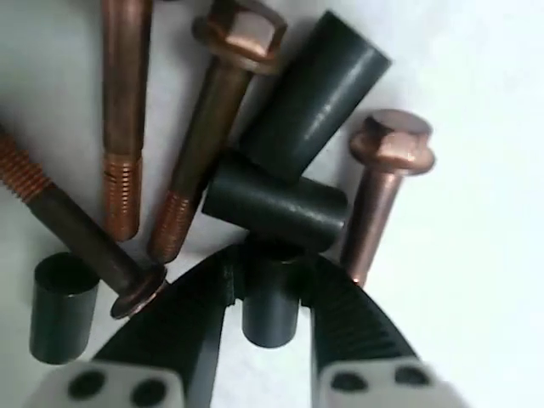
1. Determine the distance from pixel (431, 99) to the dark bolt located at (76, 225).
~3.6 inches
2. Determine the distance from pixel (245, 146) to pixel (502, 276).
~3.6 inches
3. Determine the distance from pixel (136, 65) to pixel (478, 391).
~6.4 inches
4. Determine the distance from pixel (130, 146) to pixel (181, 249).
~1.6 inches
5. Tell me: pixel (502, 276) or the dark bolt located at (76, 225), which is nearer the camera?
The dark bolt located at (76, 225)
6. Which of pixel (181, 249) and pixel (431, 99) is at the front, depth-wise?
Pixel (431, 99)
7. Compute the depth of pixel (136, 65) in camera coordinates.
~3.1 inches
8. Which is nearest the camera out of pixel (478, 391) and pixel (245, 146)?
Pixel (245, 146)
